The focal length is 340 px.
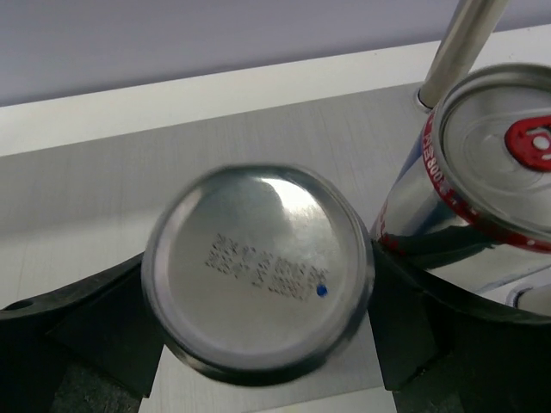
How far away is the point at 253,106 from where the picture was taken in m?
0.34

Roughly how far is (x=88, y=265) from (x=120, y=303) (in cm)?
14.1

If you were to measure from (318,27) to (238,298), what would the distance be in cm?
33.6

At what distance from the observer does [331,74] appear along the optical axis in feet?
1.16

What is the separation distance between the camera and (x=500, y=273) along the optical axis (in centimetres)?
9.1

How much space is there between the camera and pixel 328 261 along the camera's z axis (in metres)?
0.07

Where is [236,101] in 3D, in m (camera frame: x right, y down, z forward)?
(-0.047, -0.104, 0.340)

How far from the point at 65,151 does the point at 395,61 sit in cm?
32.1

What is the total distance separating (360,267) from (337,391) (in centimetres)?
13.4

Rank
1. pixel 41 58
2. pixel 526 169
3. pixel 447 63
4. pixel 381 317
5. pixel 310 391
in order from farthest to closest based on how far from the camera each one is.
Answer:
pixel 41 58, pixel 447 63, pixel 310 391, pixel 381 317, pixel 526 169

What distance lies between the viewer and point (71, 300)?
3.03 inches

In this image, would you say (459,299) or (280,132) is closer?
(459,299)

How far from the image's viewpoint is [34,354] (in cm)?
6.1

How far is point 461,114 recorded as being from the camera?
3.35 inches

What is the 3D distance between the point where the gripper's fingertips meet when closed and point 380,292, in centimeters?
5.2

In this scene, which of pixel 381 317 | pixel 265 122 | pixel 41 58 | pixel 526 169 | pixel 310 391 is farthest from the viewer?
pixel 41 58

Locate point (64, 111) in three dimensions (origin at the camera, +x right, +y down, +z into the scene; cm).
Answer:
(-22.5, -9.6, 34.5)

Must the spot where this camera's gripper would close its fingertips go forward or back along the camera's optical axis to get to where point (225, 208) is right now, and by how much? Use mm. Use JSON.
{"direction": "back", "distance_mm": 70}

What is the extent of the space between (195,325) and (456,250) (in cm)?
7.1

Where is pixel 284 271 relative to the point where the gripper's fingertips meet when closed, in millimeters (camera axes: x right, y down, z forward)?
(6, -4, -76)

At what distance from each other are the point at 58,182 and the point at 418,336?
0.25 m

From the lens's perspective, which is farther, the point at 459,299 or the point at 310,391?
the point at 310,391

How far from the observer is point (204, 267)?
0.07m

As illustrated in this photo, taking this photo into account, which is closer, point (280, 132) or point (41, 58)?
point (280, 132)

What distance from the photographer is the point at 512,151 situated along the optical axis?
0.256ft

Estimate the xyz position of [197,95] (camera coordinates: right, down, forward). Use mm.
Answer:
(-87, -112, 346)

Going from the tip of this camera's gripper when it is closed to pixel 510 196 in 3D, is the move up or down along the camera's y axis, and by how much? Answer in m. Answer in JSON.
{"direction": "up", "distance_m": 0.020}
